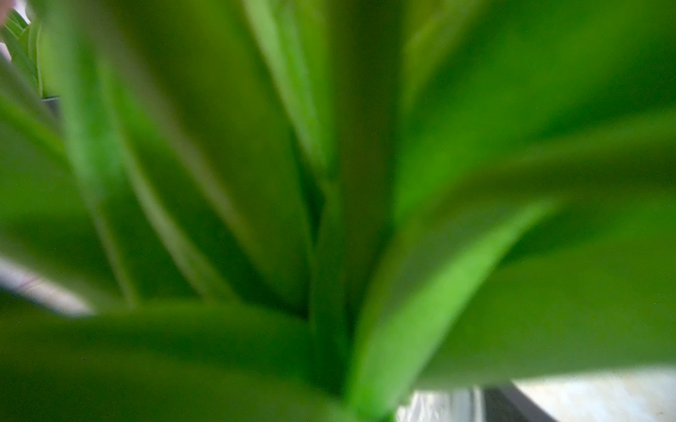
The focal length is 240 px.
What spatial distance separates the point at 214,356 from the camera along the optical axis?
6.8cm

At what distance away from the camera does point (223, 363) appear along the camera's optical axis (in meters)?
0.069

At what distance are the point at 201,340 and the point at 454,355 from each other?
84 millimetres

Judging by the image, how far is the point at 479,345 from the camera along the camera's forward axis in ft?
0.273

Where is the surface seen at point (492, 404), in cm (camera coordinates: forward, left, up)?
(6.7, -4.6, -5.1)

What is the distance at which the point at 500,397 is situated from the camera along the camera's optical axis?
2.50 inches

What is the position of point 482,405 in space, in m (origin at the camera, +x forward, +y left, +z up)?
(0.078, -0.051, -0.060)

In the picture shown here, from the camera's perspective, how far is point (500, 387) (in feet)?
0.212

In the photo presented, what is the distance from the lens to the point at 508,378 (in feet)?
0.238

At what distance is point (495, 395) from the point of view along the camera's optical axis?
2.57 inches

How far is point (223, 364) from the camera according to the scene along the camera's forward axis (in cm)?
6.9

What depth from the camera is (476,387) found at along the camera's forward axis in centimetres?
7.5

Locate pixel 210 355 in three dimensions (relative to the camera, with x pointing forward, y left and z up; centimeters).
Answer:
(6.7, 3.4, -3.9)
